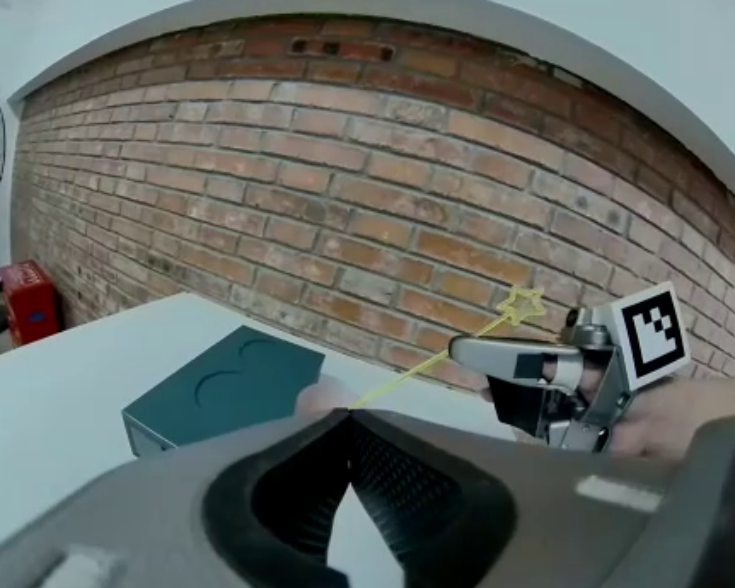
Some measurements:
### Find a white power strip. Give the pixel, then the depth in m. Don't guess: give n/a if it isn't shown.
n/a

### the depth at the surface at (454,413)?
About 0.454 m.

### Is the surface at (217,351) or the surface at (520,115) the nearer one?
Looks like the surface at (217,351).

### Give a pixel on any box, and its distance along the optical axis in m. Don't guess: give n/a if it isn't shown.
(220,386), 0.253 m

